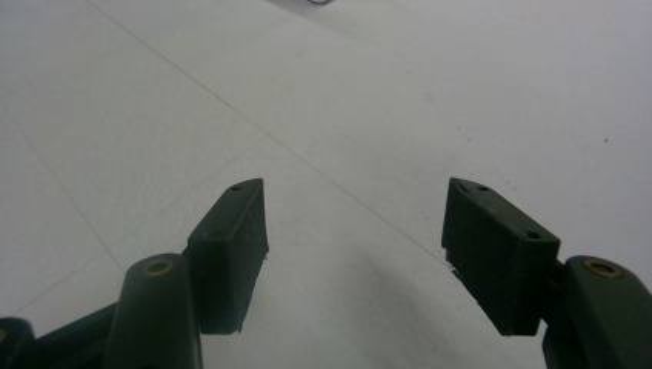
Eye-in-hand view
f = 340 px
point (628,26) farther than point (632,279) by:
18.1 cm
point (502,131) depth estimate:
18.5 cm
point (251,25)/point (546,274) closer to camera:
point (546,274)
